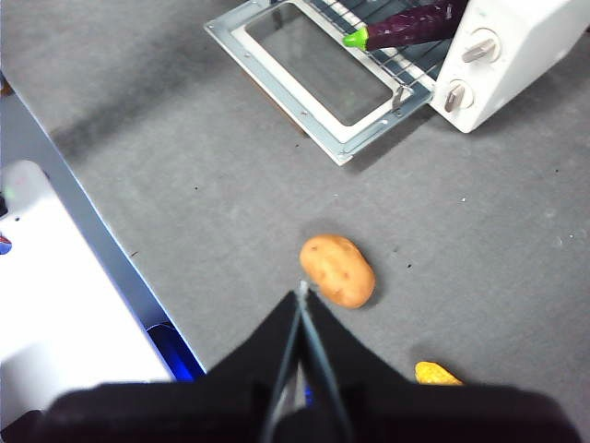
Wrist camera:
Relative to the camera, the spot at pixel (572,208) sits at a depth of 52.1 centimeters.
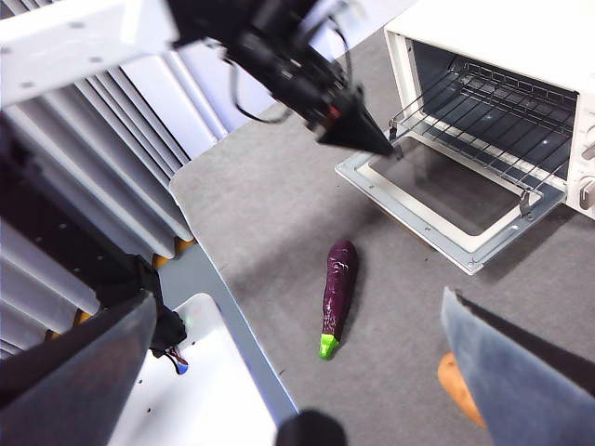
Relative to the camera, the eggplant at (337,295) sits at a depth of 55.7 centimeters.
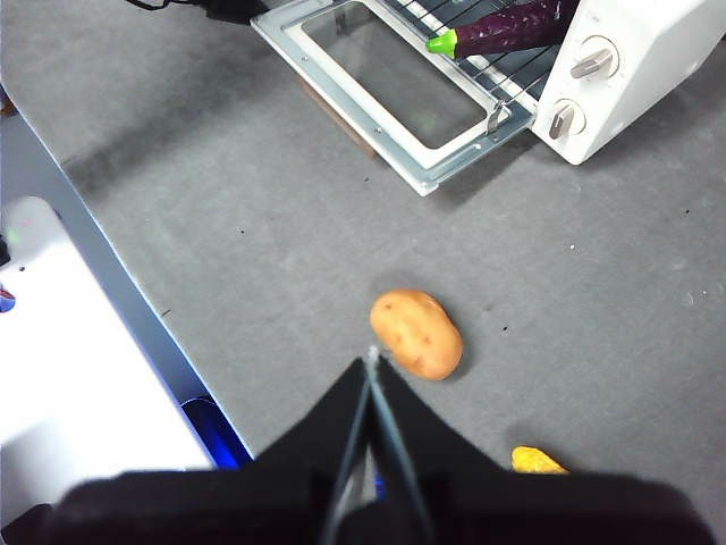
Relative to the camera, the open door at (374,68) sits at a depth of 61.3 centimeters.
